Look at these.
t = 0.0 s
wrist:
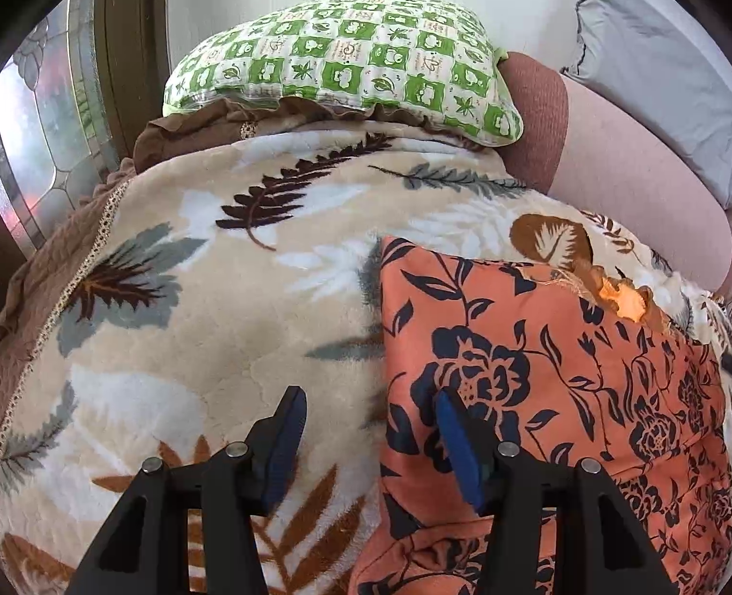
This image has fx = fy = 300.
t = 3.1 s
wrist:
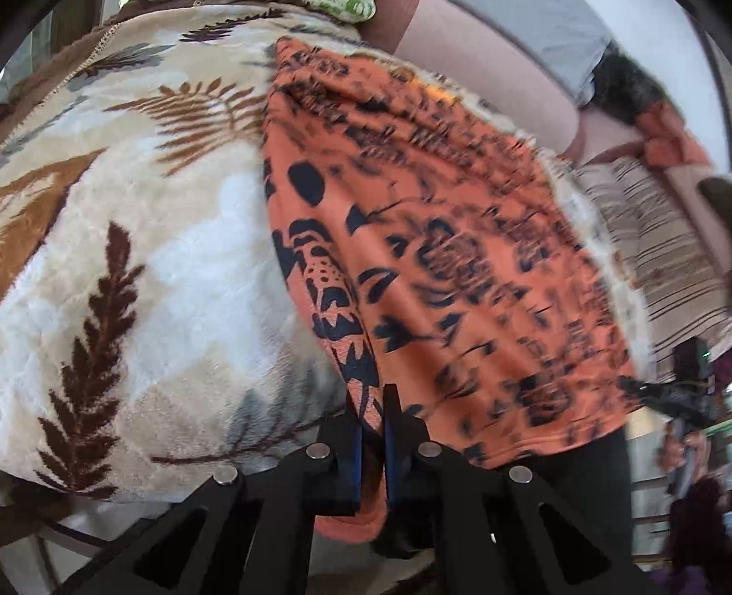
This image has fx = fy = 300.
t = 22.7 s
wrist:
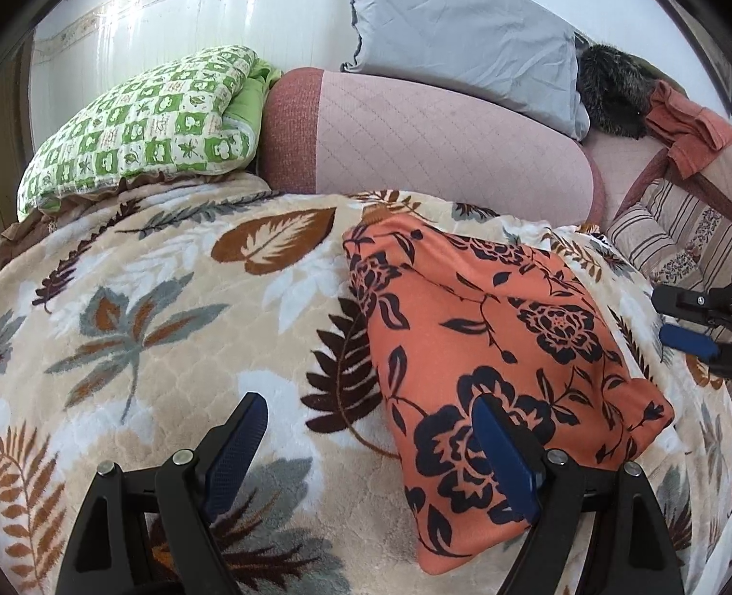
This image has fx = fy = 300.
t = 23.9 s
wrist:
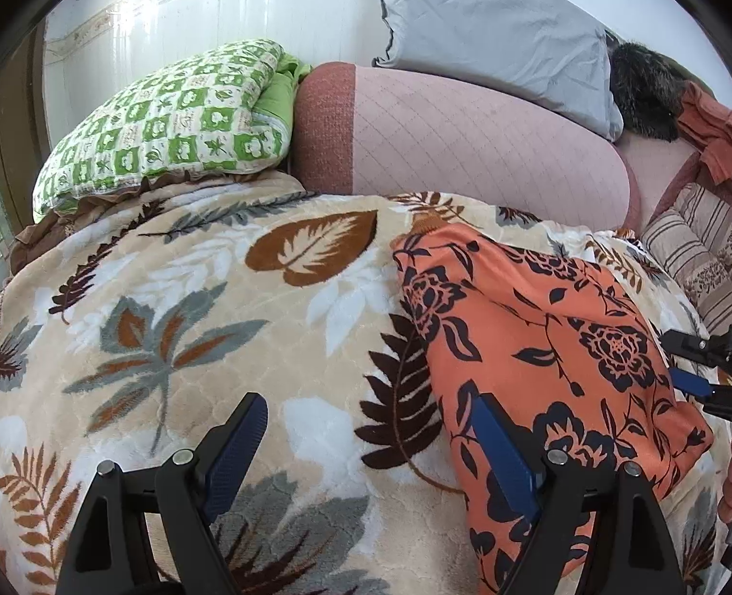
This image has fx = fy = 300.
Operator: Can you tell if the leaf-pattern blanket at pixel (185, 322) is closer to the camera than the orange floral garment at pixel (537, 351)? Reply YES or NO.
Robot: NO.
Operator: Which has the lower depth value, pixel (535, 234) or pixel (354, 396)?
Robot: pixel (354, 396)
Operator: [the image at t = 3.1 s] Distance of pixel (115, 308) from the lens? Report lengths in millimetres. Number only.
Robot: 103
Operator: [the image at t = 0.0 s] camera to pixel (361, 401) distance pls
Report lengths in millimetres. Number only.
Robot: 146
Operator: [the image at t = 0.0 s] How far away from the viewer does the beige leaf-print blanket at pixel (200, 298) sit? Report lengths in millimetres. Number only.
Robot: 175
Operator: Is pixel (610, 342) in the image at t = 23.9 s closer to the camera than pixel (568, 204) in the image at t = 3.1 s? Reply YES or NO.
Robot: YES.
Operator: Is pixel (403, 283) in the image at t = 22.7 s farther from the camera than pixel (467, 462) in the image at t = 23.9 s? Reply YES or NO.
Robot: YES.
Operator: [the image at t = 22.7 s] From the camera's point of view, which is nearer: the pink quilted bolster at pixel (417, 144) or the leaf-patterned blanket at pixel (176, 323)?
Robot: leaf-patterned blanket
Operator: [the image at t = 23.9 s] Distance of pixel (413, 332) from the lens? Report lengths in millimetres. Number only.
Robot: 227
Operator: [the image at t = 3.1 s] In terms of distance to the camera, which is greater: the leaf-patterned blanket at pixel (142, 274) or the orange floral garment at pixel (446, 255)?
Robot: orange floral garment
